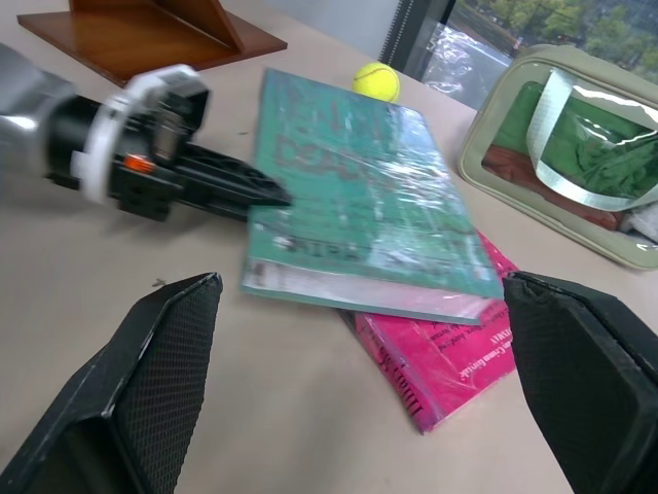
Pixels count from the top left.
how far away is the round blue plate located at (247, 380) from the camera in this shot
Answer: no round blue plate in view
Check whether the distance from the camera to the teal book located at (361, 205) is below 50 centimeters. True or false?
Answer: true
